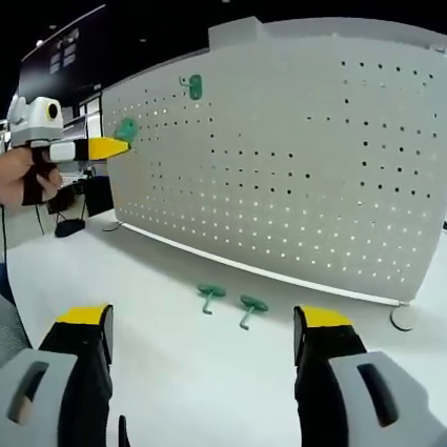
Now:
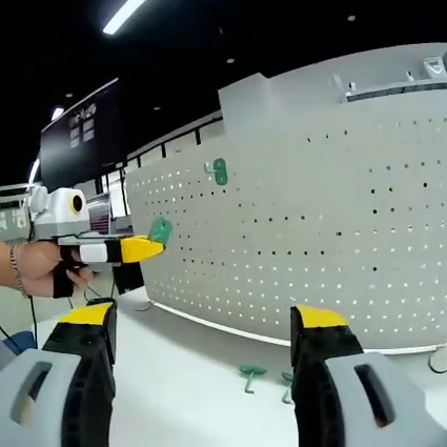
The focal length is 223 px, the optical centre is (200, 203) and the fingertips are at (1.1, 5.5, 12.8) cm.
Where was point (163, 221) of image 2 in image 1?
[130, 121]
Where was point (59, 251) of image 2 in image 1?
[31, 155]
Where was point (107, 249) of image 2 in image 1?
[75, 148]
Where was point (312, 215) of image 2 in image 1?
[283, 152]
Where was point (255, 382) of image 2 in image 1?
[213, 303]
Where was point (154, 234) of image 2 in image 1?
[119, 131]
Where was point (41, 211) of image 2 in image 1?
[18, 121]
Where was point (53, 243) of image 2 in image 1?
[26, 148]
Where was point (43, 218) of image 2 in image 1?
[19, 126]
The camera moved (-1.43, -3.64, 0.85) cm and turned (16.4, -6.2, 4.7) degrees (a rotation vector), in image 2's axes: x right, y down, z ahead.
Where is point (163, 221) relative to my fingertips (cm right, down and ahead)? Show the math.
Same point in image 1: (130, 121)
Lens distortion: too large to triangulate
Depth ~ 26.0 cm
Right of the camera = (x - centre x) * depth / focal length = (163 - 200) * 26.0 / 223 = -4.3 cm
Down from the camera = (y - centre y) * depth / focal length = (221 - 203) * 26.0 / 223 = 2.1 cm
Offset = (right, down, depth) - fingertips = (-4.3, 2.1, 26.0) - (1.1, 5.5, 12.8) = (-5.4, -3.4, 13.2) cm
Between the fingers? no
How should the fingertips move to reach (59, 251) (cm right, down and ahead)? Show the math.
Same point in image 1: (31, 155)
Lens distortion: too large to triangulate
Depth ~ 23.4 cm
Right of the camera ~ -17.6 cm
Down from the camera ~ 6.0 cm
Offset = (right, down, depth) - fingertips = (-17.6, 6.0, 23.4) - (1.1, 5.5, 12.8) = (-18.7, 0.5, 10.6) cm
Between the fingers? no
